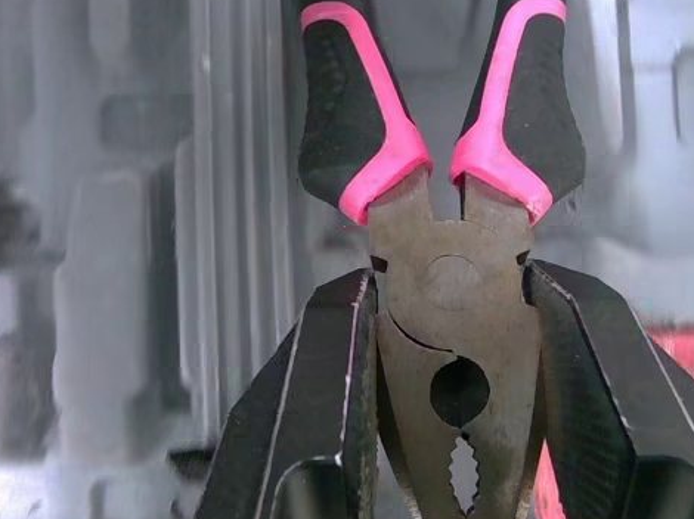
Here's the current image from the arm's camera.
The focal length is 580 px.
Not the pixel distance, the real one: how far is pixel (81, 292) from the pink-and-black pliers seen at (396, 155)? 7.6 cm
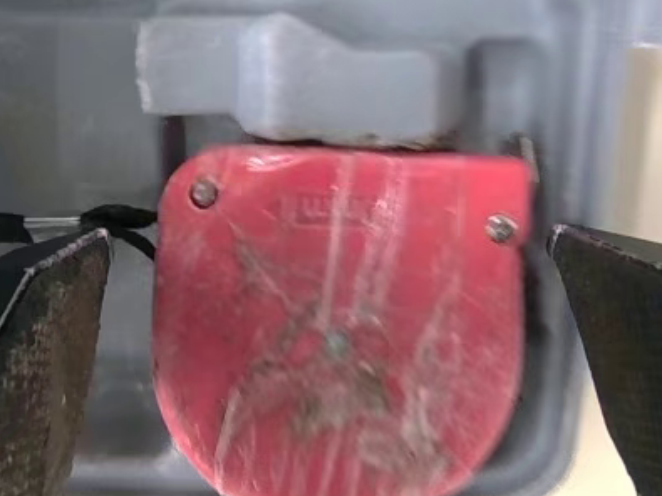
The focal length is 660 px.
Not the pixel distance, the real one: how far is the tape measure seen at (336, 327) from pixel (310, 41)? 4.4 cm
